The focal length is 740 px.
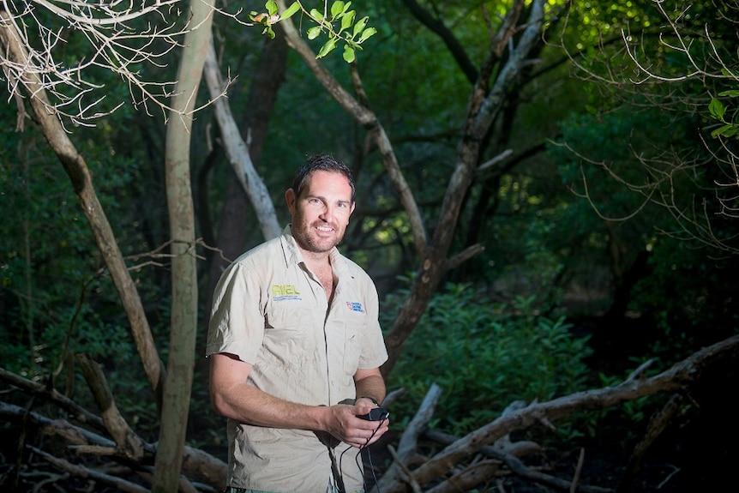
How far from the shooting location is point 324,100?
12.8m

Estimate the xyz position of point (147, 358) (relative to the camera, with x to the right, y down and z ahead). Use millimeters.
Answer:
(-1168, 590, 3891)

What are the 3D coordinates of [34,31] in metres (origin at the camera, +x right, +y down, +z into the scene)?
(-2.89, -1.86, 6.40)

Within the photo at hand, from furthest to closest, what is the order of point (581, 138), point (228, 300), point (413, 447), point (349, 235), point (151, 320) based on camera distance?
point (349, 235), point (151, 320), point (581, 138), point (413, 447), point (228, 300)

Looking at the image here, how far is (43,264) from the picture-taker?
24.2 ft

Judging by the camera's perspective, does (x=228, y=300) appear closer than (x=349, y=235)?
Yes

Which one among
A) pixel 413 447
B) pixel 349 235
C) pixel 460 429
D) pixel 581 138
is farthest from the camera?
pixel 349 235

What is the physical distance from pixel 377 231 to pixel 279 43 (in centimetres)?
632

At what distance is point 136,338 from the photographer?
387cm

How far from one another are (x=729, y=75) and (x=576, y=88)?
9.72m

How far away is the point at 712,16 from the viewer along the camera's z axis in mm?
4746

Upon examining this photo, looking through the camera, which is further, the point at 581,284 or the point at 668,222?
the point at 581,284

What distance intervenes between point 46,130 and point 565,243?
8541 mm

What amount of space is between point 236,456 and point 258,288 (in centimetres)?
61

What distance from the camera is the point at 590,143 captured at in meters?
7.64

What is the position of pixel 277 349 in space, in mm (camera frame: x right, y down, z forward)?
(-332, 371, 2668)

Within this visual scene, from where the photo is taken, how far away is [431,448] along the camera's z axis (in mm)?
6500

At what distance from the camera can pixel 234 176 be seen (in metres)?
8.87

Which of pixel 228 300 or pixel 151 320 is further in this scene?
pixel 151 320

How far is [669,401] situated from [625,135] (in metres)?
3.54

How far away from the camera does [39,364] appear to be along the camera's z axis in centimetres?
658

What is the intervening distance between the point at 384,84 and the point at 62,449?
7.74 meters

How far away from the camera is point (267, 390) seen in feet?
8.70
